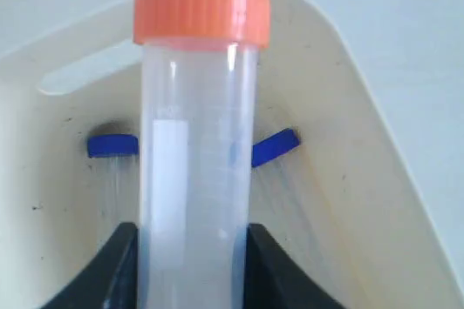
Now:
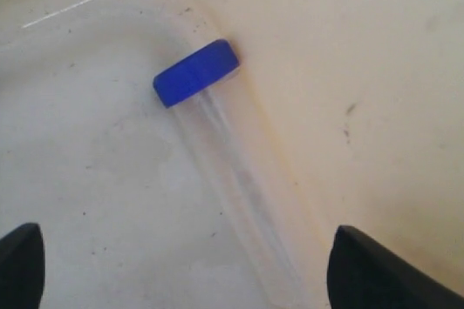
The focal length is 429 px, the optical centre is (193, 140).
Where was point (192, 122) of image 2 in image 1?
[269, 177]
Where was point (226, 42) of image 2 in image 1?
[291, 130]
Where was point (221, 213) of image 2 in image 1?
[286, 238]
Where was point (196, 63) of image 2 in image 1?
[270, 143]
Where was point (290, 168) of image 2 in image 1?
[330, 211]
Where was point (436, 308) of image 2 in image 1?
on the gripper
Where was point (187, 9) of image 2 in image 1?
[269, 108]
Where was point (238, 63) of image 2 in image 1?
[297, 144]
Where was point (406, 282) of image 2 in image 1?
on the gripper
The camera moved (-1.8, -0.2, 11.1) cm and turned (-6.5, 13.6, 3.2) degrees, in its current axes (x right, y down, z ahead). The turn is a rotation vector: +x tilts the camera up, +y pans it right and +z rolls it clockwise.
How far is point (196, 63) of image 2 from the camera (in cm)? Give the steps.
Same point in image 1: (270, 143)
Lens distortion: small
Without the rotation = (270, 143) rotated by (6.5, -13.6, -3.2) degrees = (166, 93)
Shift in x = 166 - 196 = -30 px
Pixels from centre = 166 - 193 = -27 px
Depth = (focal length * move right - pixels from centre * move ahead) / shift = (429 * (-1.8) - (-27) * 11.1) / (-30) = (-772.2 - (-299.7)) / (-30) = -472.5 / (-30) = 15.8 cm
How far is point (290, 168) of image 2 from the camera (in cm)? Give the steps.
Same point in image 1: (330, 211)
Lens distortion: small
Without the rotation = (330, 211) rotated by (6.5, -13.6, -3.2) degrees = (225, 155)
Shift in x = 225 - 290 = -65 px
Pixels from centre = 225 - 193 = 32 px
Depth = (focal length * move right - pixels from centre * move ahead) / shift = (429 * (-1.8) - 32 * 11.1) / (-65) = (-772.2 - 355.2) / (-65) = -1127.4 / (-65) = 17.3 cm
